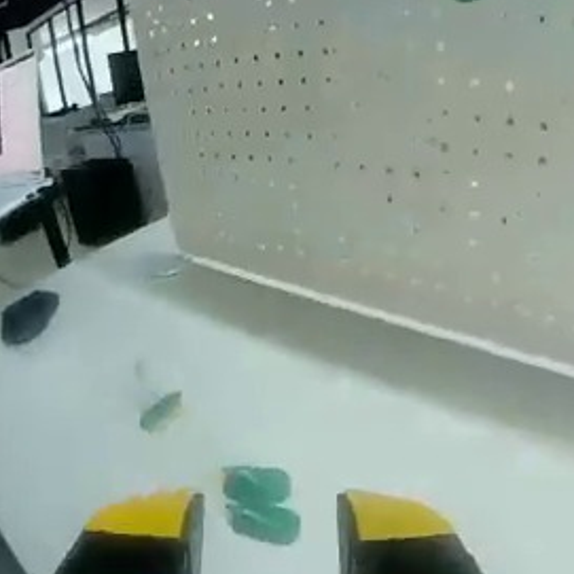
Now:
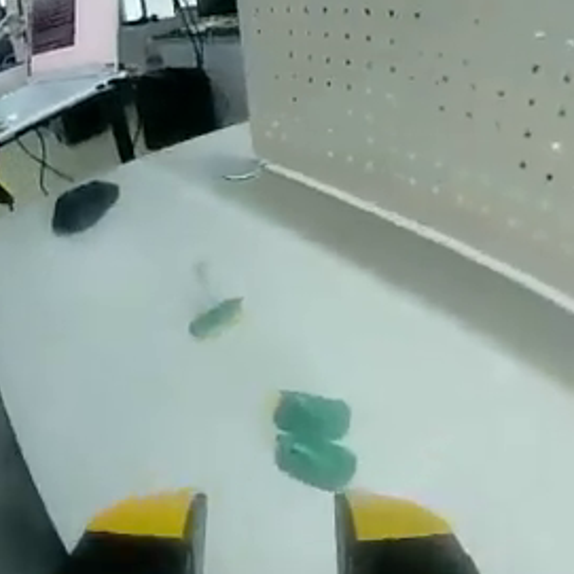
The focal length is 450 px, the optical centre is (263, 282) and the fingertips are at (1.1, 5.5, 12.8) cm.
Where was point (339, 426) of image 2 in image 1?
[282, 491]
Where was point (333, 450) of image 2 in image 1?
[279, 512]
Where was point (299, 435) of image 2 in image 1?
[246, 502]
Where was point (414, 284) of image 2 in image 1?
[334, 357]
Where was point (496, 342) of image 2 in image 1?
[420, 395]
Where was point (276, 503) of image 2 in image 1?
[234, 562]
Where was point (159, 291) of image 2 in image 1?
[104, 390]
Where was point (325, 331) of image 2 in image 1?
[259, 410]
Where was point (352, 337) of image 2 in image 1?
[284, 412]
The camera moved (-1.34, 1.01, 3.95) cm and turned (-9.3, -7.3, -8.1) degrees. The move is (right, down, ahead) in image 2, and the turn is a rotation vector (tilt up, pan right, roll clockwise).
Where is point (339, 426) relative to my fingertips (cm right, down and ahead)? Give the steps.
In image 1: (282, 491)
Lens distortion: too large to triangulate
Depth by eye ≈ 24.5 cm
Right of the camera ≈ 4.4 cm
Down from the camera ≈ 8.2 cm
From the fingertips = (right, down, depth) - fingertips = (4.4, 8.2, 24.5) - (1.1, 5.5, 12.8) = (3.3, 2.7, 11.7) cm
Between the fingers? no
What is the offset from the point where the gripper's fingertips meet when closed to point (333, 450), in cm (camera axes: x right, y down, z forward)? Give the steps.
In image 1: (279, 512)
Lens distortion: too large to triangulate
Depth by eye ≈ 23.2 cm
Right of the camera ≈ 3.8 cm
Down from the camera ≈ 9.2 cm
From the fingertips = (right, down, depth) - fingertips = (3.8, 9.2, 23.2) - (1.1, 5.5, 12.8) = (2.7, 3.7, 10.4) cm
Between the fingers? no
